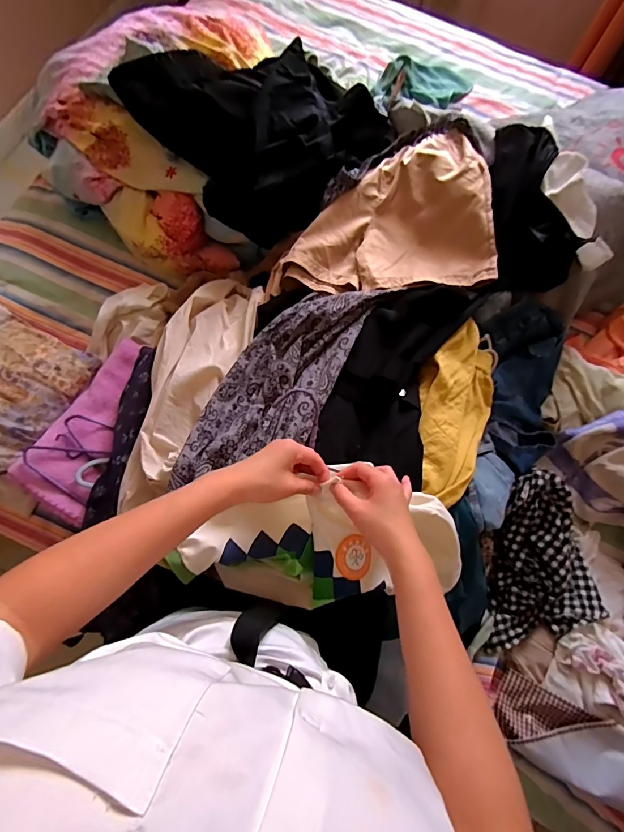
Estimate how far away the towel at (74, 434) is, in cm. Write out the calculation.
Endpoints: (140, 346), (18, 483)
Physical size ≈ 34.2 cm
Size in the image = sqrt((140 - 18)^2 + (483 - 346)^2) = 183 px
Focal length ≈ 410 px
Distance = focal length * physical size / size in the image = 410 * 34.2 / 183 = 76.6 cm
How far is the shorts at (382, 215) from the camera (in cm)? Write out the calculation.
Endpoints: (267, 282), (496, 268)
Physical size ≈ 42.6 cm
Size in the image = sqrt((496 - 267)^2 + (282 - 268)^2) = 229 px
Distance = focal length * physical size / size in the image = 410 * 42.6 / 229 = 76.3 cm
